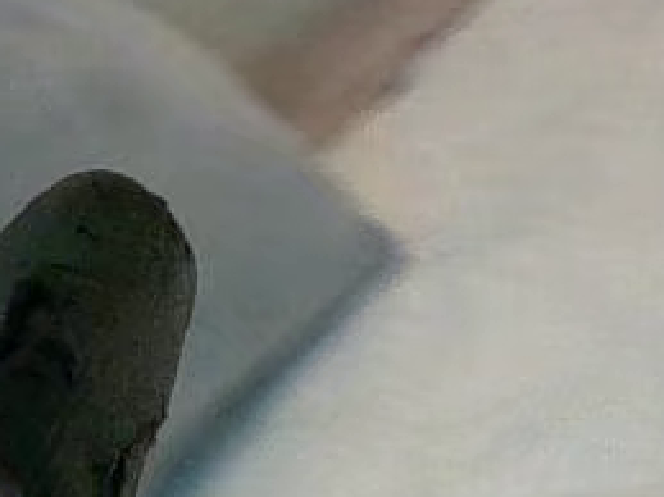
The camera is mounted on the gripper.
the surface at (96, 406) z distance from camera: 7.9 cm
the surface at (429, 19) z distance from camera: 73.2 cm
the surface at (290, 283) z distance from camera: 43.0 cm
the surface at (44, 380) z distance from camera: 7.4 cm
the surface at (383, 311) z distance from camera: 44.9 cm
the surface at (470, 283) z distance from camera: 44.7 cm
